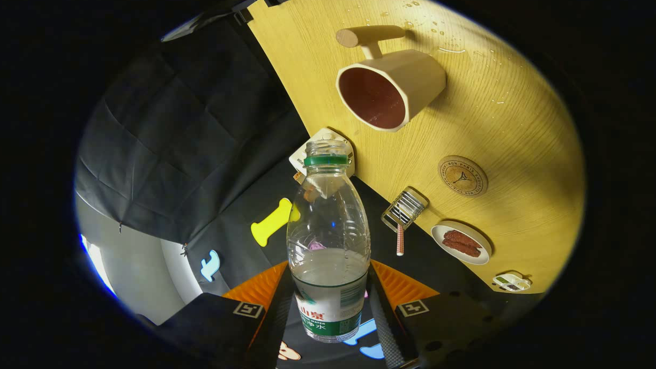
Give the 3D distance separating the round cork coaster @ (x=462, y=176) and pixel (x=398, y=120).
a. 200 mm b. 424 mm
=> a.
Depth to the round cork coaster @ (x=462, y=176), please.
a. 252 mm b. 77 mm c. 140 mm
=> a.
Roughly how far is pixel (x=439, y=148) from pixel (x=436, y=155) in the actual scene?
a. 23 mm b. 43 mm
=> a.
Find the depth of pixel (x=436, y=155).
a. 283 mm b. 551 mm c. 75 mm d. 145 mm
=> a.
